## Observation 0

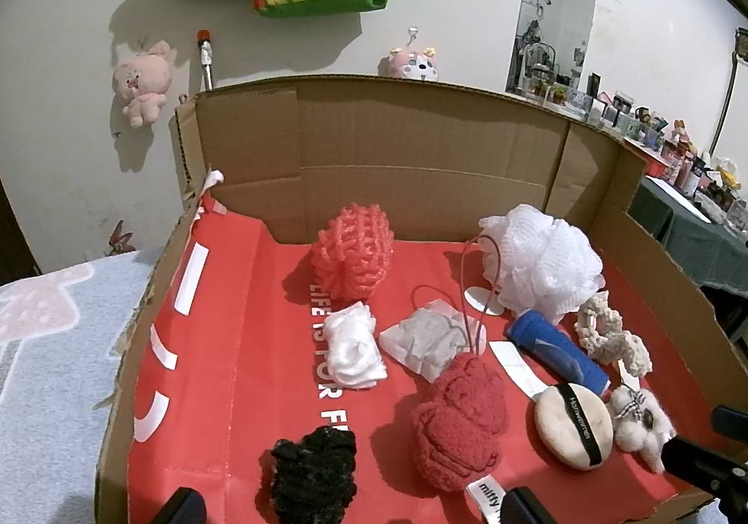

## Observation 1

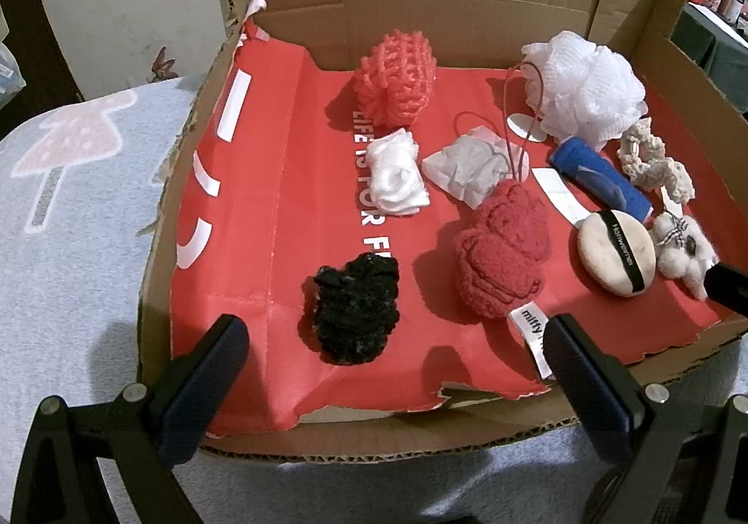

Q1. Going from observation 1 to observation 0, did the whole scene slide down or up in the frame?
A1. down

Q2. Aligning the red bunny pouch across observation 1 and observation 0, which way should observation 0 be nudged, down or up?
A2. up

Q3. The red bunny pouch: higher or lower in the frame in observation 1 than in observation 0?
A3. higher

